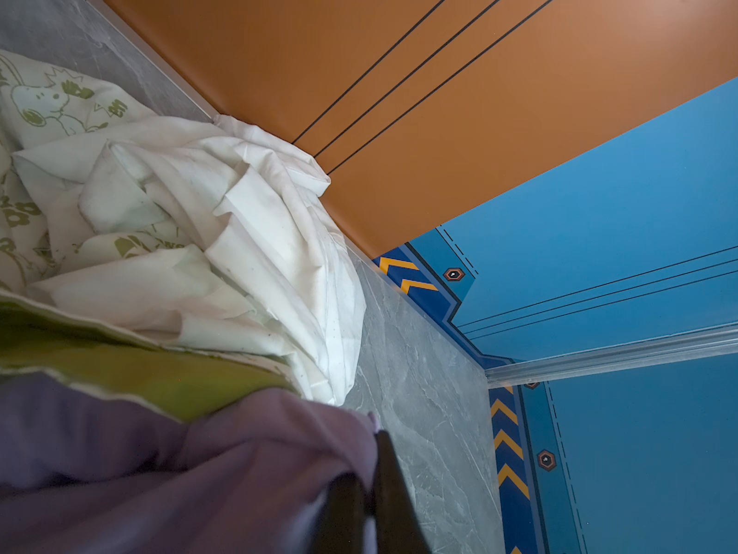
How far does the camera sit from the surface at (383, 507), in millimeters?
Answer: ~65 mm
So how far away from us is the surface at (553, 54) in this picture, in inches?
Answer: ~14.6 in
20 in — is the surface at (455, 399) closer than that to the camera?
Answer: no
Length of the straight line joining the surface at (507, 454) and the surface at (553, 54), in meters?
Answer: ~0.883 m
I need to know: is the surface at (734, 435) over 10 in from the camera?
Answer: yes
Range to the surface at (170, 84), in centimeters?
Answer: ~41.5 cm
